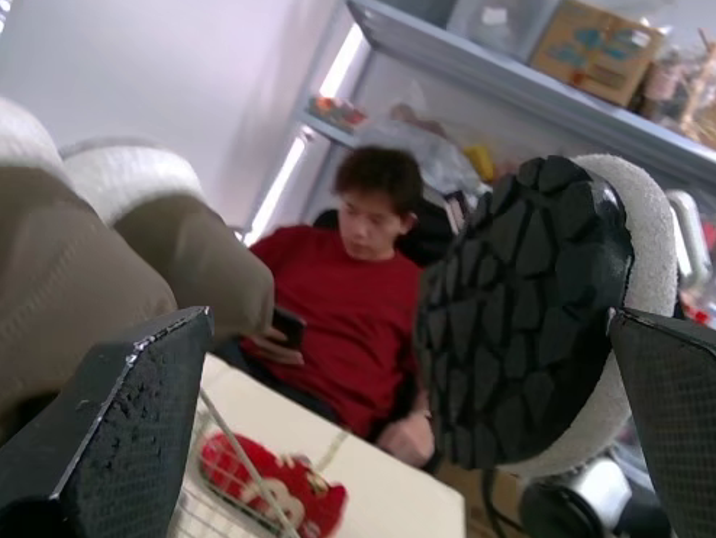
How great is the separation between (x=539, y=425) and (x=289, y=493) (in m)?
0.448

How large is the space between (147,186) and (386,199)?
0.914m

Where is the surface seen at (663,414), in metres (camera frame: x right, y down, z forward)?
(0.046, 0.022, 0.085)

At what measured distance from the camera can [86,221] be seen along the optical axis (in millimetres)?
161

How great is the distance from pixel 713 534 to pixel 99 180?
0.223m

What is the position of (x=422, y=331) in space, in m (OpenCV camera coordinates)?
(0.021, 0.020, 0.185)

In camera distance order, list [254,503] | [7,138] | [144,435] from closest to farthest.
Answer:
1. [144,435]
2. [7,138]
3. [254,503]

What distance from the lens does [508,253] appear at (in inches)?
5.31

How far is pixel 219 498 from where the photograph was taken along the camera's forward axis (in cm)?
52.1

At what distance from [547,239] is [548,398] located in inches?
1.34

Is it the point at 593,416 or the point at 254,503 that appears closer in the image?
the point at 593,416

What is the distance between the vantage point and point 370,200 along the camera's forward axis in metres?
1.141

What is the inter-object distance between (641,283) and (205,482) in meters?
0.503

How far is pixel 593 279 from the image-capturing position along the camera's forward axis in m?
0.109

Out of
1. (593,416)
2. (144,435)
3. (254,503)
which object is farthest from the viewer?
(254,503)

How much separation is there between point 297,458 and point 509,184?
46.2cm

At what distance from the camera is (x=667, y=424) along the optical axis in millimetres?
83

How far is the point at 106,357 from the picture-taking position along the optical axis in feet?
0.239

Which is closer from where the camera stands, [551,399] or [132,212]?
[551,399]

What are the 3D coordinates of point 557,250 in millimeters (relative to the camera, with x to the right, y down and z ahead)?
(42, -4, 120)

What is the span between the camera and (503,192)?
144 mm

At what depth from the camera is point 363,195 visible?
1.139 m

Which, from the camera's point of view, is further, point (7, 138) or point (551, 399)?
point (7, 138)
